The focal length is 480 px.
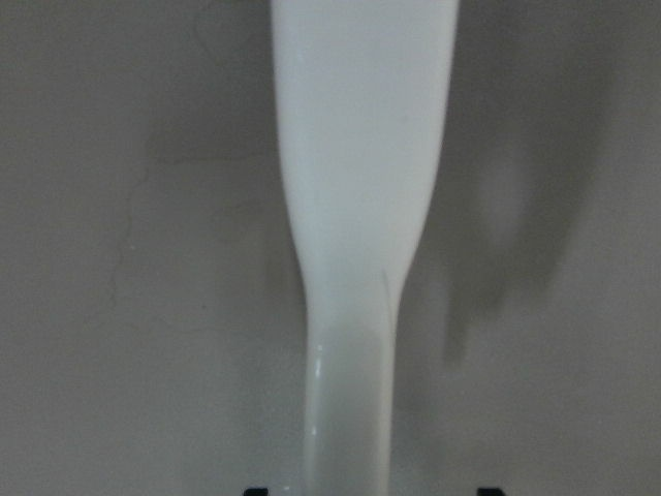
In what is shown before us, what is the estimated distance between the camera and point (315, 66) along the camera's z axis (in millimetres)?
140

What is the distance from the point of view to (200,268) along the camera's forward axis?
0.622 feet

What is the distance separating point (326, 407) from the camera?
0.540 feet

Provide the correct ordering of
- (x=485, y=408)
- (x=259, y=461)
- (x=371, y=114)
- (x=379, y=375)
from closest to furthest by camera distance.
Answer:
(x=371, y=114)
(x=379, y=375)
(x=485, y=408)
(x=259, y=461)

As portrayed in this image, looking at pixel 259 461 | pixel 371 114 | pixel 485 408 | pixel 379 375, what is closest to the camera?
pixel 371 114

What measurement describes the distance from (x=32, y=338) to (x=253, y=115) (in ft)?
0.464

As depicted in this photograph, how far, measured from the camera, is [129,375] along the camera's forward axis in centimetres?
21.3

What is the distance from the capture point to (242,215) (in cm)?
18.0

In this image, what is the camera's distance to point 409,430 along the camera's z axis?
0.699ft

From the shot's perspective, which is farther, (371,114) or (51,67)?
(51,67)

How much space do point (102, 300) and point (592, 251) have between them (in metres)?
0.194

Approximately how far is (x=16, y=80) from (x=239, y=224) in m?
0.091

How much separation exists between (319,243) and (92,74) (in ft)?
0.320

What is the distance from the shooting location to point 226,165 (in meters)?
0.173

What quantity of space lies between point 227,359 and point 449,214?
0.111 meters

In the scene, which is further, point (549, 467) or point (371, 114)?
point (549, 467)

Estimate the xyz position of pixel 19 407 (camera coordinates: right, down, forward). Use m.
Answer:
(-0.148, 0.076, 0.224)

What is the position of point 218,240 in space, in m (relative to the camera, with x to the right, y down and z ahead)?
(-0.044, -0.002, 0.184)

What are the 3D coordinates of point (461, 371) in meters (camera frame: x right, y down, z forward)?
(0.054, 0.052, 0.200)

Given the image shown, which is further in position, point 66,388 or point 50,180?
point 66,388

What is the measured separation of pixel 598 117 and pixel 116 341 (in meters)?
0.206

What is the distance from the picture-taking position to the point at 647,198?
16.7 centimetres

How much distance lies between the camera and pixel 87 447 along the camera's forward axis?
0.759 feet
